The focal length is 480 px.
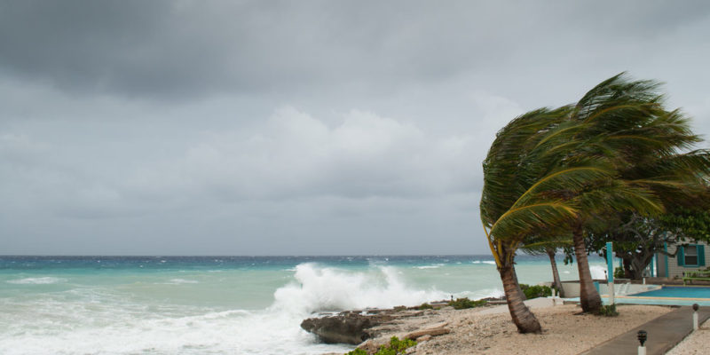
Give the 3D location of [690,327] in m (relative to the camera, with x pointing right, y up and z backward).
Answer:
(7.46, -3.33, -10.73)

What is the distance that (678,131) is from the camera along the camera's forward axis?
481 inches

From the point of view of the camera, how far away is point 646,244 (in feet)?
64.4

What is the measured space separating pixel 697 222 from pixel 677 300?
257cm

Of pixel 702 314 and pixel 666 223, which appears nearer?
pixel 702 314

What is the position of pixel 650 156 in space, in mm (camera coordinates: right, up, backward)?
(7716, 545, -12594)

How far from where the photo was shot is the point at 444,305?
967 inches

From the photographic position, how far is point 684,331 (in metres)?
10.2

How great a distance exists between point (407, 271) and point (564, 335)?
180 ft

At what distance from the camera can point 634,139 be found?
12164 millimetres

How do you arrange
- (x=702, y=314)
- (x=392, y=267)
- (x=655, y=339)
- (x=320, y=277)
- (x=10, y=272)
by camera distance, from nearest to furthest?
(x=655, y=339), (x=702, y=314), (x=320, y=277), (x=10, y=272), (x=392, y=267)

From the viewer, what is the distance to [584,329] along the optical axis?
36.5ft

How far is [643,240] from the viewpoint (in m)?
19.3

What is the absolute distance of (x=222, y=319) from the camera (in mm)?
22922

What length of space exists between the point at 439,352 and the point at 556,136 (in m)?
5.55

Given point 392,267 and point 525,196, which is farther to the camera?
point 392,267

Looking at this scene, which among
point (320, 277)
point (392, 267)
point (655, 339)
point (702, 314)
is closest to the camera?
point (655, 339)

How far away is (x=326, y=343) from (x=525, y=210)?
9811 mm

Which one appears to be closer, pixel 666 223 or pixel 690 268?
pixel 666 223

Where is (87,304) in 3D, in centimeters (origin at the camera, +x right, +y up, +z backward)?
(-1504, -716, -2706)

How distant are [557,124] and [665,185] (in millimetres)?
3425

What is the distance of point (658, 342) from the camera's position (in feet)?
30.3

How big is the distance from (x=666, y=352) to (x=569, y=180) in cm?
365
